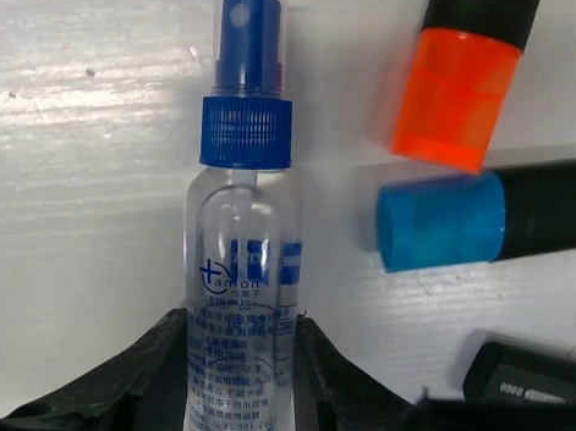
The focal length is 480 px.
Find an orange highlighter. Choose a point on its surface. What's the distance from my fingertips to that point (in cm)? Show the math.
Where the fingertips would meet: at (240, 325), depth: about 14.9 cm
Orange highlighter: at (478, 17), depth: about 11.6 cm
Forward = object depth - fingertip depth = 11.6 - 14.9 = -3.3 cm
Right of the fingertips: about 5.9 cm
Down from the fingertips: about -7.9 cm
Distance = sqrt(forward^2 + right^2 + down^2) = sqrt((-3.3)^2 + 5.9^2 + (-7.9)^2) = 10.4 cm
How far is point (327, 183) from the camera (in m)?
0.142
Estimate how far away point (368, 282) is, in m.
0.152
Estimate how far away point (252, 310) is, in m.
0.121
